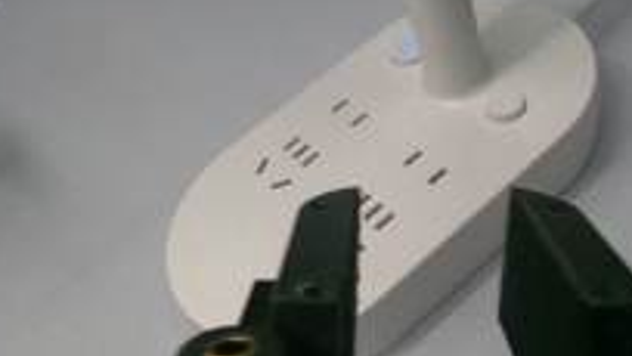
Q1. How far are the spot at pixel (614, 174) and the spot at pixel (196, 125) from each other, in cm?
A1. That's roughly 19.4 cm.

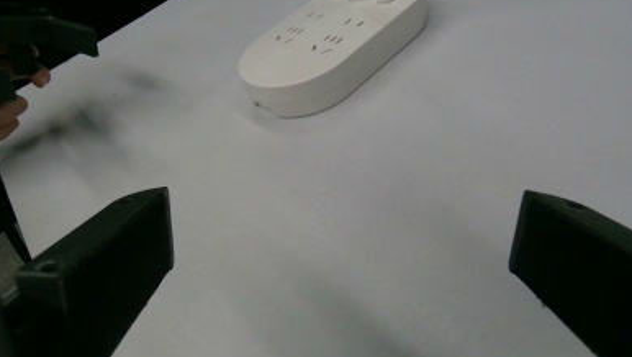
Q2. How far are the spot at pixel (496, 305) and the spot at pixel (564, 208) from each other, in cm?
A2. That's roughly 9.0 cm.

